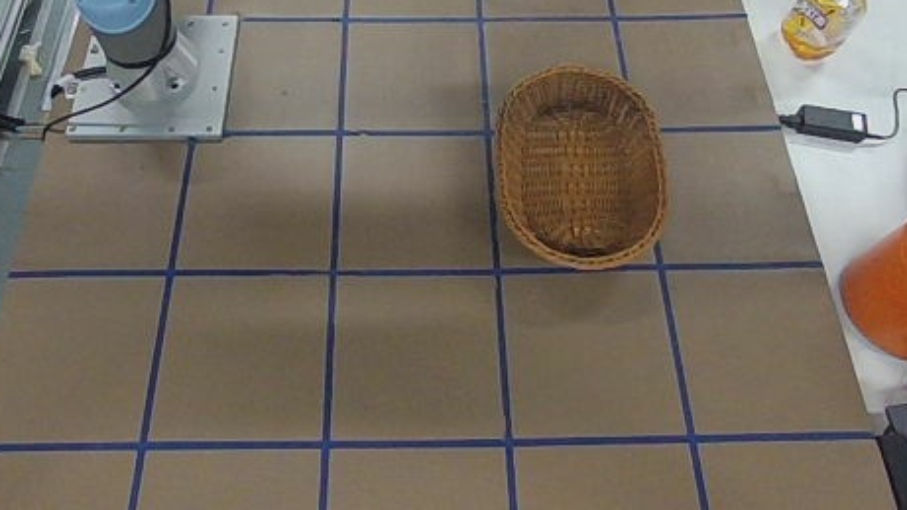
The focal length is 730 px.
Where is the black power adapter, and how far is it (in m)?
(843, 123), 1.254 m
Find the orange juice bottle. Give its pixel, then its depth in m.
(827, 12), 1.262 m
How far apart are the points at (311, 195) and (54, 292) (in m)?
0.395
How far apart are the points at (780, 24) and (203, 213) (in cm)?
110.2
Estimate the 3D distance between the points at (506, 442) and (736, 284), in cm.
40.6
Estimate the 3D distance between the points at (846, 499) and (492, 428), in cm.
44.5
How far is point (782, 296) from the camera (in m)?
1.036
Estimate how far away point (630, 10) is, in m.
1.302
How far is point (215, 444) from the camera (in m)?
0.946
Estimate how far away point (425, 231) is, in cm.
109.5
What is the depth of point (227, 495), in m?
0.915
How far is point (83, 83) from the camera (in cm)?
121.8
